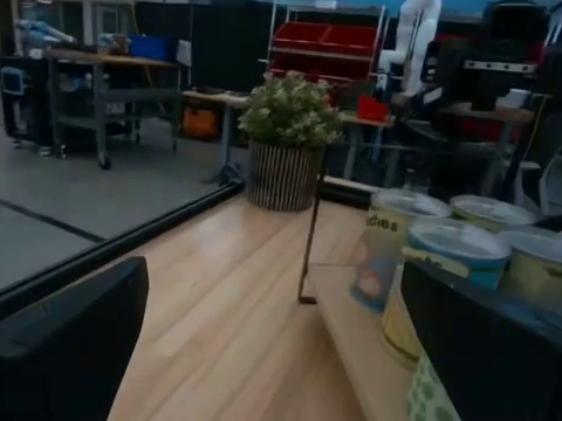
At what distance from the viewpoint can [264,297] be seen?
0.417 metres

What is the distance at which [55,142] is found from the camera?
351.6 cm

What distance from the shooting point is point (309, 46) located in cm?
362.7

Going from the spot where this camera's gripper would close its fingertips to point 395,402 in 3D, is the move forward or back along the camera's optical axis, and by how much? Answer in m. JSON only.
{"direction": "forward", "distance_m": 0.137}

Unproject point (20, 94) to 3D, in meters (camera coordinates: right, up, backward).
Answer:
(-2.481, 1.111, -3.400)

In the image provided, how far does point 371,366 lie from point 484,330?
21.6cm

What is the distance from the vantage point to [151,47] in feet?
12.131

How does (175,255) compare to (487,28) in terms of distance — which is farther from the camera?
(487,28)

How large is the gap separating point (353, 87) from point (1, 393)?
349.6 cm

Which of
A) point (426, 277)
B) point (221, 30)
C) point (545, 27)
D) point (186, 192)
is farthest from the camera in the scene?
point (221, 30)

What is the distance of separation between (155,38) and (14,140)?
1864 millimetres

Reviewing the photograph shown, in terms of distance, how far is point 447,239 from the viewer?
10.69 inches

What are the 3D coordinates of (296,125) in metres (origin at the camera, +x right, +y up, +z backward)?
(0.024, 0.135, -0.611)

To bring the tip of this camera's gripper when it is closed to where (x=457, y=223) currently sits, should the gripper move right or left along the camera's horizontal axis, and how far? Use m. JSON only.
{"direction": "right", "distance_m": 0.132}

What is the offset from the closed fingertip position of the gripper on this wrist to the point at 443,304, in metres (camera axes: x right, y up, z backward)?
(0.038, -0.002, 0.016)

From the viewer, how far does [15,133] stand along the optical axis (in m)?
3.578

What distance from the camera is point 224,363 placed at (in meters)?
0.317

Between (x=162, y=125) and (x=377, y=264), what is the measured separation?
5.271 m

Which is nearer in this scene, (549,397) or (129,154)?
(549,397)

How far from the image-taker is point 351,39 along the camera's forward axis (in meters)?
3.536

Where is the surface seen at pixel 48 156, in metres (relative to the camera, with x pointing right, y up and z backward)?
(-2.316, 0.543, -3.585)

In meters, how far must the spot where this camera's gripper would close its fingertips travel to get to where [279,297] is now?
0.321

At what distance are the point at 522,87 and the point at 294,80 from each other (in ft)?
1.045

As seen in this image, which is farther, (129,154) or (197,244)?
(129,154)

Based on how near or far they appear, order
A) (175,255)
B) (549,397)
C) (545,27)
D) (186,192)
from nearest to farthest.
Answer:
(549,397)
(175,255)
(545,27)
(186,192)

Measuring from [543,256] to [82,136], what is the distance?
4161 mm

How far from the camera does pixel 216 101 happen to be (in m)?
3.340
